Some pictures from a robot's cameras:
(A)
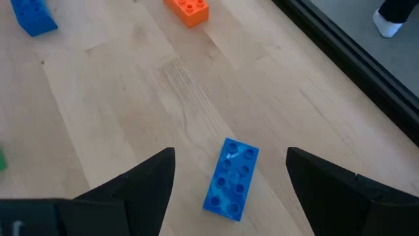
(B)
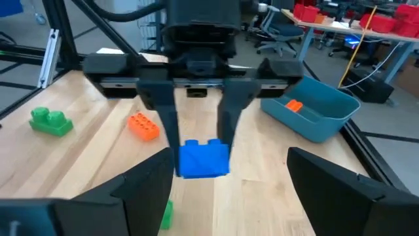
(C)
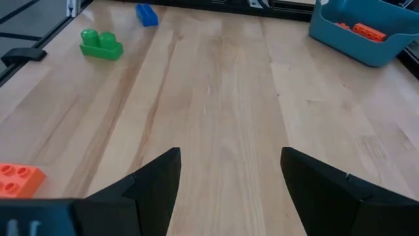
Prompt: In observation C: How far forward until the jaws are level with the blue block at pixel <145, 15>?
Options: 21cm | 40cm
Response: 40cm

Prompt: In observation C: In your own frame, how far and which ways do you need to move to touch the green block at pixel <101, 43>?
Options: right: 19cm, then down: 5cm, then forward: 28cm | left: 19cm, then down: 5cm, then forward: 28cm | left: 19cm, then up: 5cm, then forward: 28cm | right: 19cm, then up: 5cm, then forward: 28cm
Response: left: 19cm, then up: 5cm, then forward: 28cm

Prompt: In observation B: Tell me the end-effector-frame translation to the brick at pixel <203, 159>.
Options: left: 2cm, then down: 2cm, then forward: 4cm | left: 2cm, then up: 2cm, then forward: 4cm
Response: left: 2cm, then down: 2cm, then forward: 4cm

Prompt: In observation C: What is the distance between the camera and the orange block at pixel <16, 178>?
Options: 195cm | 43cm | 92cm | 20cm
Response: 20cm

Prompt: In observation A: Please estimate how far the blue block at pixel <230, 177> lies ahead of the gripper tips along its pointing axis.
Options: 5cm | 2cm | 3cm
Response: 5cm

